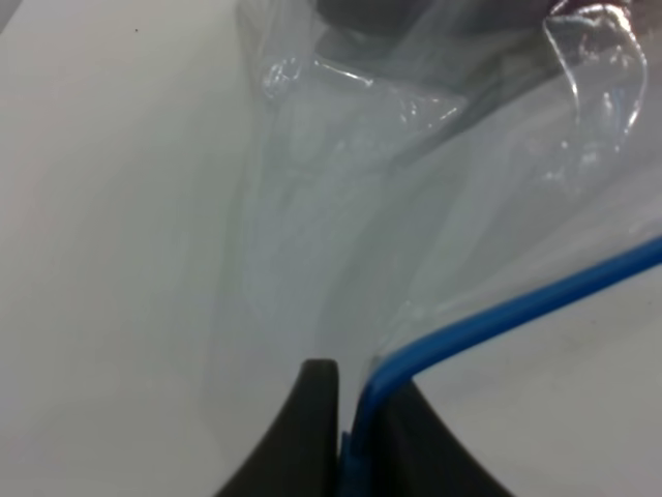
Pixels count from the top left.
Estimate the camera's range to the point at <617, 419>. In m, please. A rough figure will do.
About 0.19 metres
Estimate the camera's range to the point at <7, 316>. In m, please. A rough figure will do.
About 0.30 metres
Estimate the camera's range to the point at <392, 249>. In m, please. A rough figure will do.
About 0.23 metres
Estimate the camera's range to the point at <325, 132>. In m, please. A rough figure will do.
About 0.25 metres
